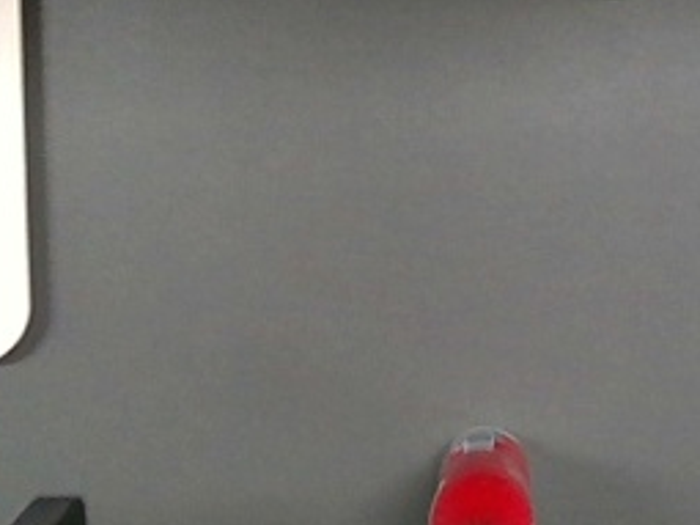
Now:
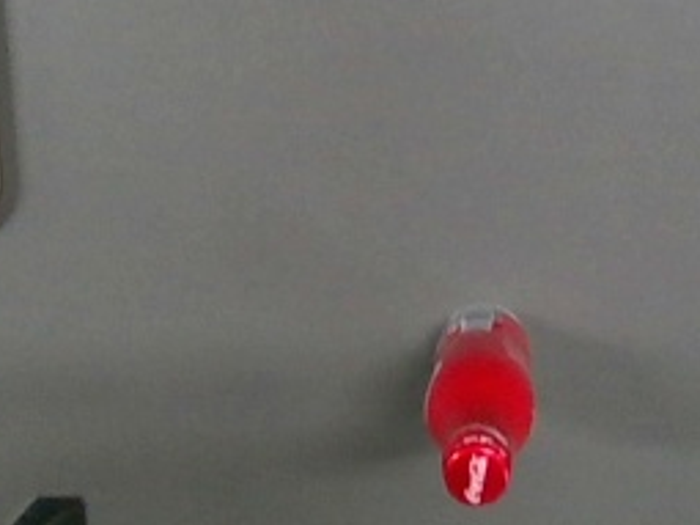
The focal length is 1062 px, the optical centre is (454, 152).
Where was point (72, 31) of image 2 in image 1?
[106, 170]
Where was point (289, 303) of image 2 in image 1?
[301, 426]
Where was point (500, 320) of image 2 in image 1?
[501, 441]
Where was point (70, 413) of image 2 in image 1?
out of view
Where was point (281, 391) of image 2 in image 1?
[292, 512]
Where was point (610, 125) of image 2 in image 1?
[602, 255]
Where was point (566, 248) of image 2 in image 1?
[563, 372]
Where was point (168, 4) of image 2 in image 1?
[195, 145]
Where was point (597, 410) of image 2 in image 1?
out of view
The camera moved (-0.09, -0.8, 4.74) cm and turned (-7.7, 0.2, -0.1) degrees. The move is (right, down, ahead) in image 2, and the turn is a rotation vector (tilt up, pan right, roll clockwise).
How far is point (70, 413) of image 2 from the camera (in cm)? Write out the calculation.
Match in image 1: out of view, so can't triangulate
Estimated depth ≈ 61.4 cm
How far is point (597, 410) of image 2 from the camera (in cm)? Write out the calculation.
Match in image 1: out of view, so can't triangulate
Estimated depth ≈ 60.8 cm
